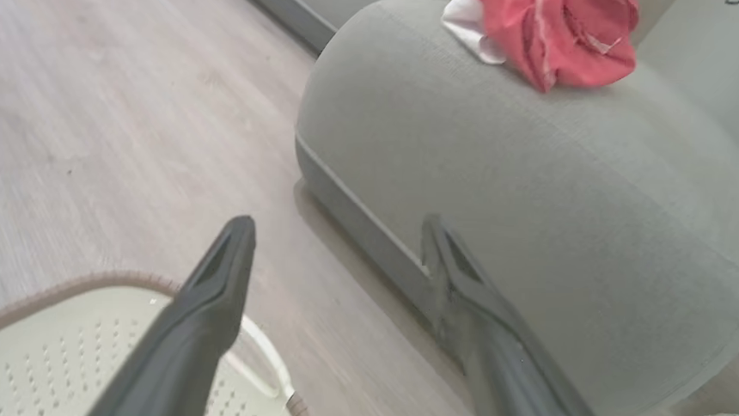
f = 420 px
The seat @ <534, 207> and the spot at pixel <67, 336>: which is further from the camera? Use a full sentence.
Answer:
Of the seat @ <534, 207> and the spot at pixel <67, 336>, the one farther from the camera is the seat @ <534, 207>.
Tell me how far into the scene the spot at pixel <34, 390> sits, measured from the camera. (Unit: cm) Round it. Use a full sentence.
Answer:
In camera coordinates, the spot at pixel <34, 390> has a depth of 32 centimeters.
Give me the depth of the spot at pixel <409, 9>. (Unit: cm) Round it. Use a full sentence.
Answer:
The estimated depth of the spot at pixel <409, 9> from the camera is 53 centimeters.
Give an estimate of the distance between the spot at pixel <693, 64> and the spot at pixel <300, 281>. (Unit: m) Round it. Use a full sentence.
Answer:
Taking depth into account, the spot at pixel <693, 64> and the spot at pixel <300, 281> are 1.82 meters apart.
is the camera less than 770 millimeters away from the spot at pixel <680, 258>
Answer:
yep
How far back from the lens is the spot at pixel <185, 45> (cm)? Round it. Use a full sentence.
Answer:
The camera sees the spot at pixel <185, 45> at a depth of 93 centimeters.
